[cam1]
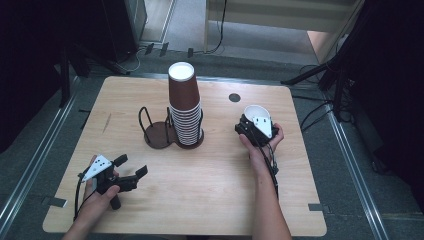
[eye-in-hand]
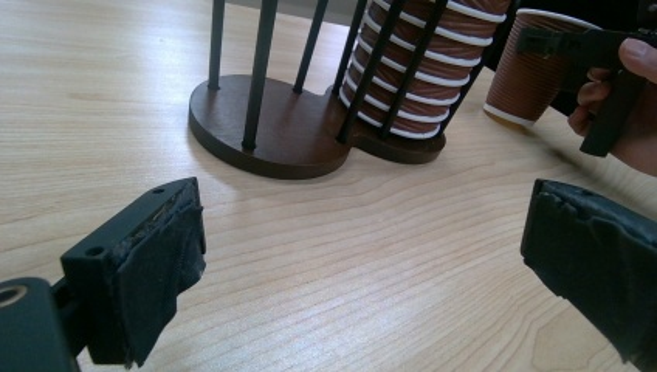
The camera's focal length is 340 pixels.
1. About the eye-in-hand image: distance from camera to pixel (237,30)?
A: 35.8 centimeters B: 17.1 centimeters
A: 35.8 centimeters
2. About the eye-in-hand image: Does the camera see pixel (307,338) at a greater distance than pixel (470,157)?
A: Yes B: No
B: No
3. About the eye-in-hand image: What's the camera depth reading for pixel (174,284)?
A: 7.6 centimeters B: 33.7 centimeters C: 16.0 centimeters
A: 7.6 centimeters
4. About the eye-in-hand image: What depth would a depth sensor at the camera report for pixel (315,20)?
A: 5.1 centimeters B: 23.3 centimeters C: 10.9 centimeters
B: 23.3 centimeters
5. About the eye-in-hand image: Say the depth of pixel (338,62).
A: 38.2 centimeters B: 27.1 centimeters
A: 38.2 centimeters
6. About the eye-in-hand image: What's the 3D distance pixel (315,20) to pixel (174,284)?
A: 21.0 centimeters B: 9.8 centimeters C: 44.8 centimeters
A: 21.0 centimeters
